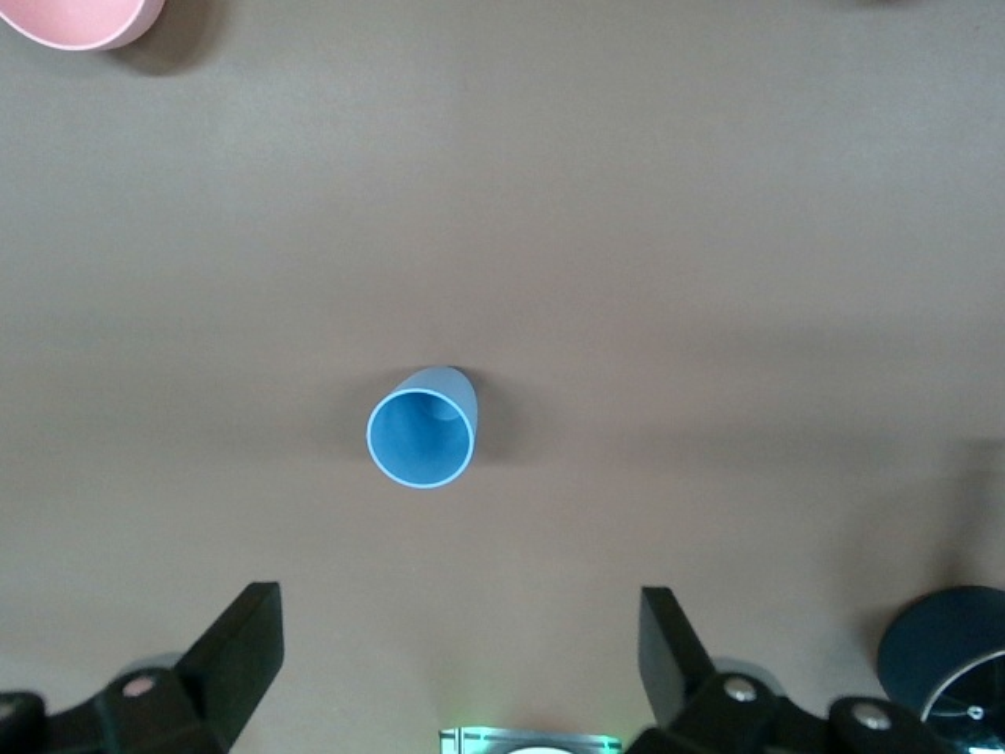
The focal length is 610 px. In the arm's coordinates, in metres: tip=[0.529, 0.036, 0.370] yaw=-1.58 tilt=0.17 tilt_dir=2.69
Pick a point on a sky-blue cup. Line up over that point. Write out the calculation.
Sky-blue cup: pixel (420, 431)
Going straight down, the gripper lands at: (521, 333)
Error right in the picture ~ -0.084 m
Error up in the picture ~ -0.078 m
Picture right, in the arm's axes = (cos(yaw), sin(yaw)) = (cos(-1.58), sin(-1.58)) = (-0.009, -1.000)
Picture up, in the arm's axes = (-sin(yaw), cos(yaw)) = (1.000, -0.009)
Move = error right * picture right + error up * picture up = -0.084 * (-0.009, -1.000) + (-0.078) * (1.000, -0.009) = (-0.077, 0.085) m
Goal = tip + move = (0.529, 0.036) + (-0.077, 0.085) = (0.452, 0.121) m
Distance to move = sqrt((-0.077)**2 + 0.085**2) = 0.115 m
Lined up before the move (within 0.02 m)? 0.115 >= 0.02, so no
